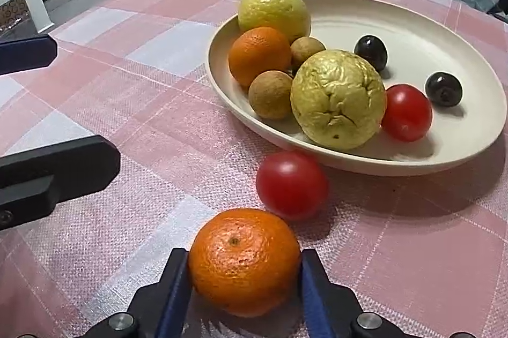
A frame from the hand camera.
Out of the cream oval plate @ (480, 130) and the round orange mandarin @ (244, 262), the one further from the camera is the cream oval plate.
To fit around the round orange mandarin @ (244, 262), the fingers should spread 3.8 centimetres.
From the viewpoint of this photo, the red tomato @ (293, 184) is 12.7 centimetres away.
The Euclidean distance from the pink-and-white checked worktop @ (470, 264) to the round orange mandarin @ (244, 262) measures 10.3 centimetres.
